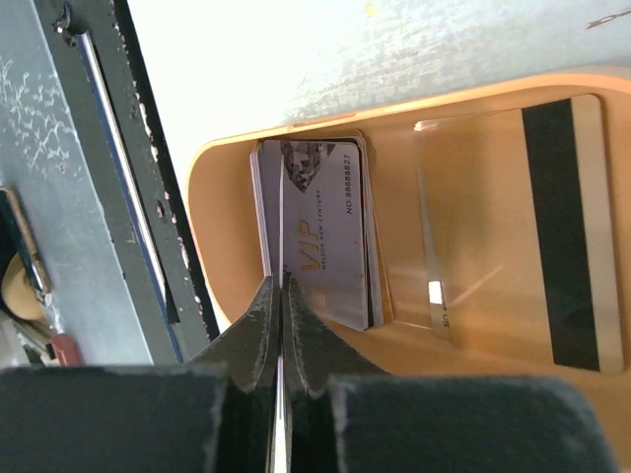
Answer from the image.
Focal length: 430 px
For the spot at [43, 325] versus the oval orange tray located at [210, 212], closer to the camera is the oval orange tray located at [210, 212].
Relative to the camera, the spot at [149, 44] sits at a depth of 25.1 cm.
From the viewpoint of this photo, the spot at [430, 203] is 15.9 cm away.
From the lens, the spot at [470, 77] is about 14.1 cm away.
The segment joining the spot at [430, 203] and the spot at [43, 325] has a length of 83.1 cm.
